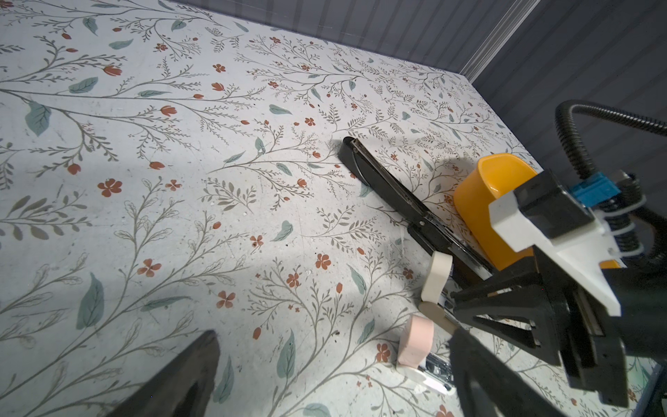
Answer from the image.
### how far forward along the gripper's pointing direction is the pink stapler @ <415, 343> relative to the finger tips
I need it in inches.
1.8

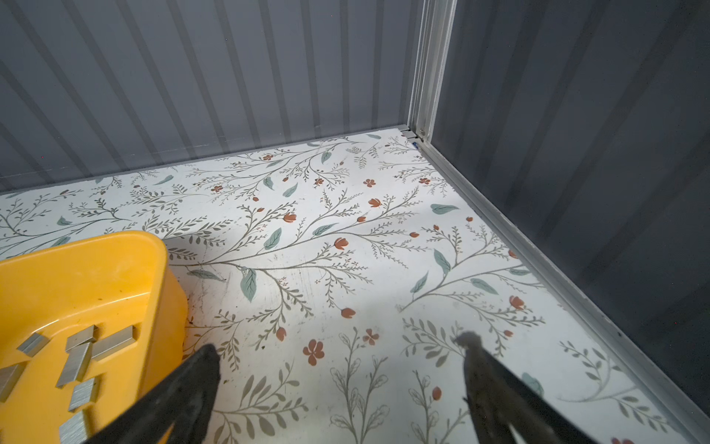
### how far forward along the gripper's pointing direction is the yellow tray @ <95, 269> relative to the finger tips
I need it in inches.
4.2

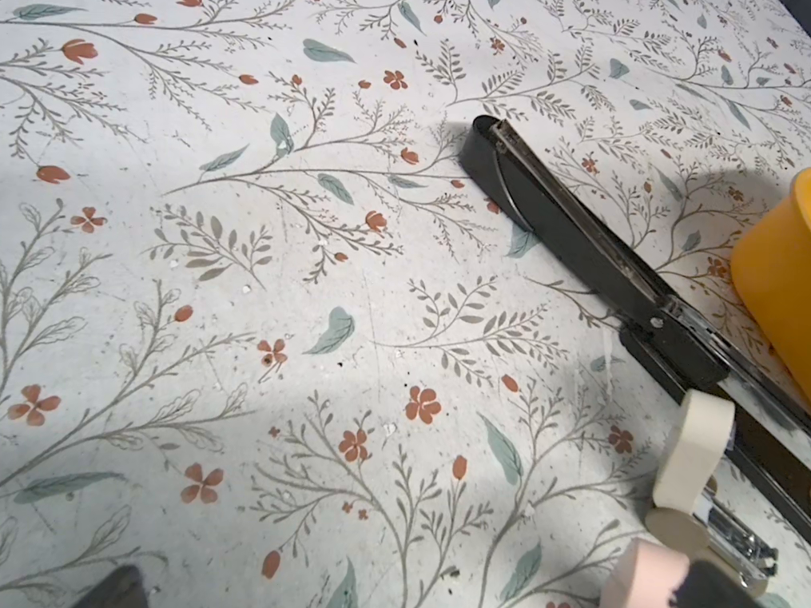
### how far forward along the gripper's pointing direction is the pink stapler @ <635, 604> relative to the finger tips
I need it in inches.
1.6

